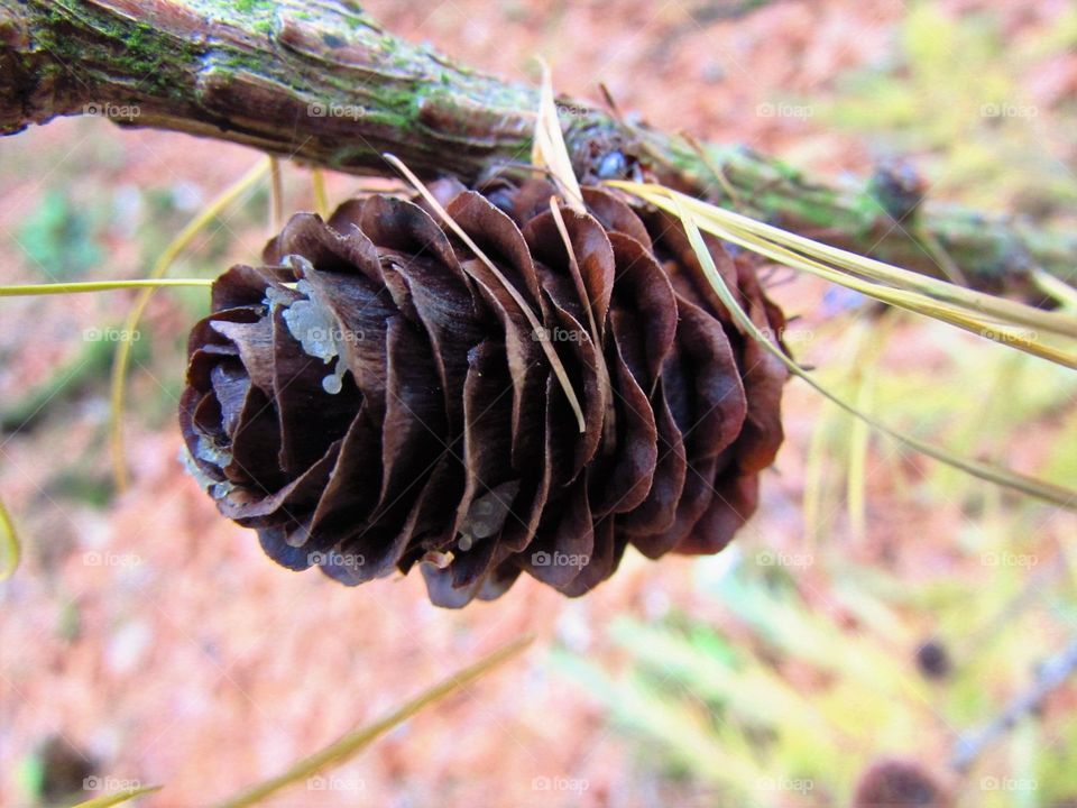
The pine cone at pixel (476, 401) is approximately 1.8 cm in width.
At its longest, the pine cone at pixel (476, 401) measures roughly 2.7 cm.
The yellow pine needle at pixel (145, 301) sits 5.8 cm from the camera.
From where the picture was taken, the pine cone at pixel (476, 401) is about 4.3 cm away.
